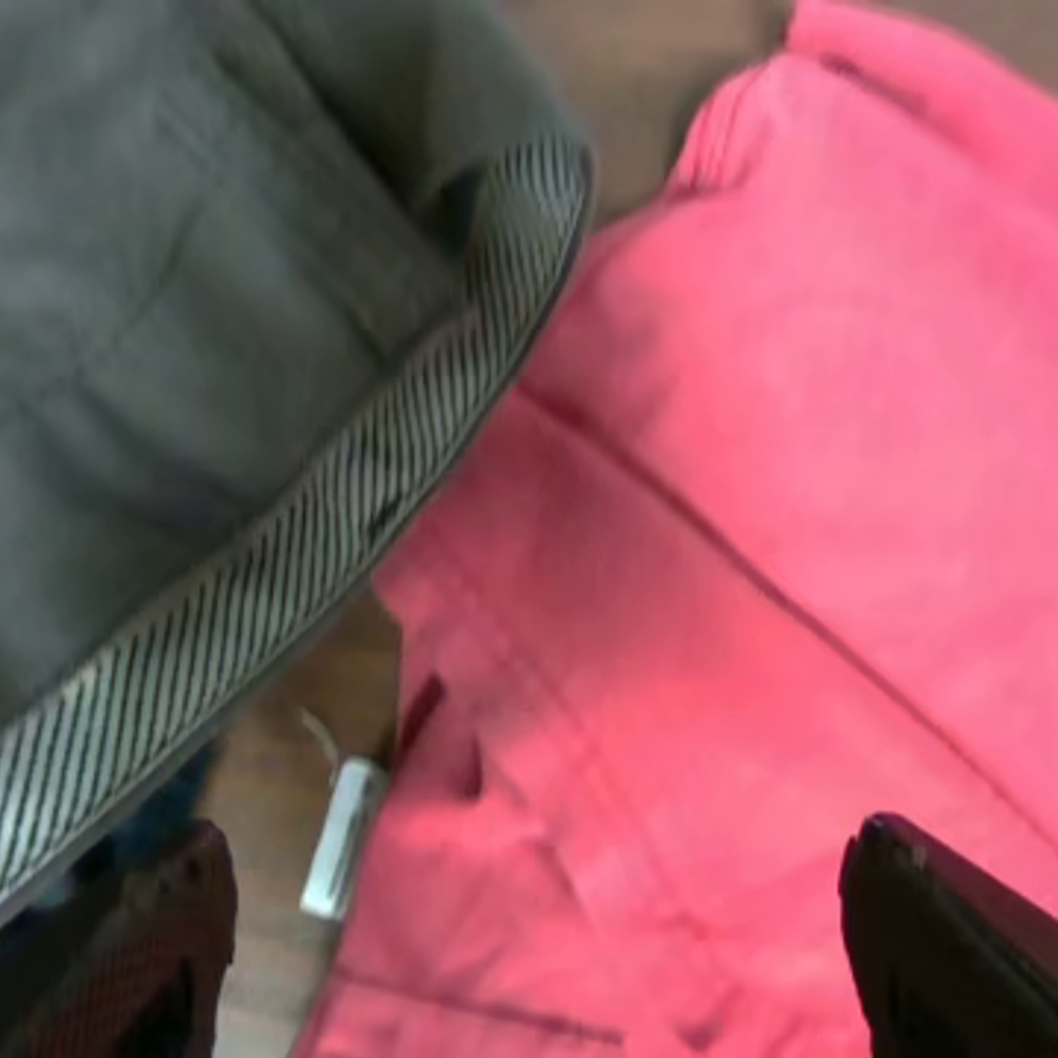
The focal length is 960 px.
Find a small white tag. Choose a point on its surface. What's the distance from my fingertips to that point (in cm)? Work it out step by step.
Where the fingertips would meet: at (534, 868), depth ≈ 9.5 cm
Small white tag: at (362, 777), depth ≈ 21.1 cm
Ahead = object depth − fingertip depth = 21.1 − 9.5 = 11.6 cm
Right of the fingertips ≈ -3.9 cm
Down from the fingertips ≈ 2.1 cm
Distance = √(ahead² + right² + down²) = √(11.6² + (-3.9)² + 2.1²) = 12.4 cm
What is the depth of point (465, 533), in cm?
22.7
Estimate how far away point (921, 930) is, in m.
0.078
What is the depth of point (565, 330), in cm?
24.3
